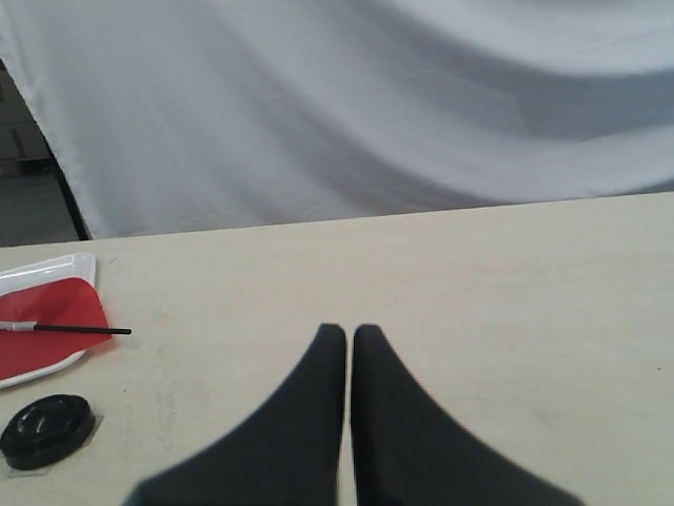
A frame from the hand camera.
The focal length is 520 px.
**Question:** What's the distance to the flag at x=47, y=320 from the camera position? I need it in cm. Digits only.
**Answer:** 54.9

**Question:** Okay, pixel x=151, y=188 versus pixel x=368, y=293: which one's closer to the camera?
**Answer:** pixel x=368, y=293

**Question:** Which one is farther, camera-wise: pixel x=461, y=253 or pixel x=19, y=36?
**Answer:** pixel x=19, y=36

